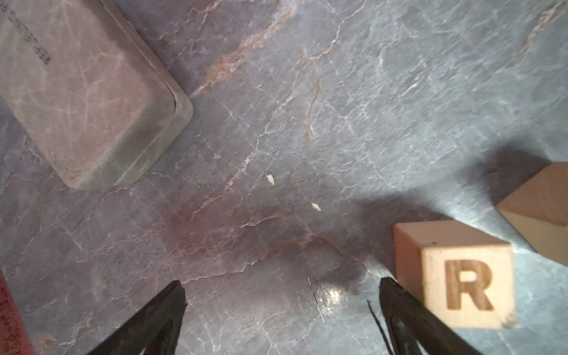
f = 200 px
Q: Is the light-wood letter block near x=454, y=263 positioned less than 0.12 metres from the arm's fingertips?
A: yes
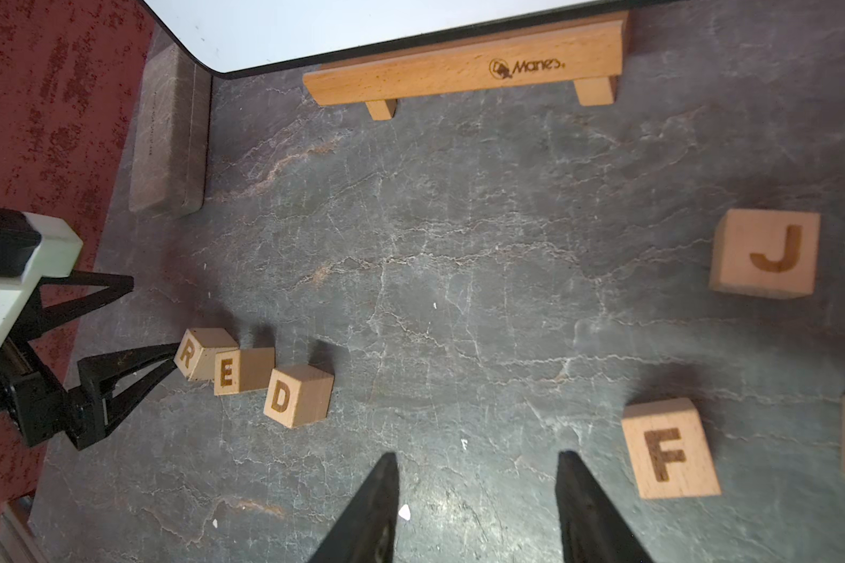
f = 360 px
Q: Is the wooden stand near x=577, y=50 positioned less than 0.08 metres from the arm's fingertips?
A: no
